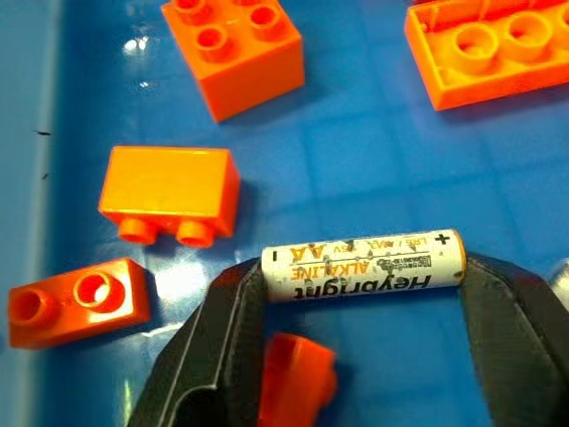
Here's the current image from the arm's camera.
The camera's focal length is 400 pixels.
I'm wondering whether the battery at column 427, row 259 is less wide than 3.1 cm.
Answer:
yep
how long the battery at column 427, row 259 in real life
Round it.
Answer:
approximately 5 cm
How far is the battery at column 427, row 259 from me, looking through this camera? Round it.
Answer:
approximately 10 cm
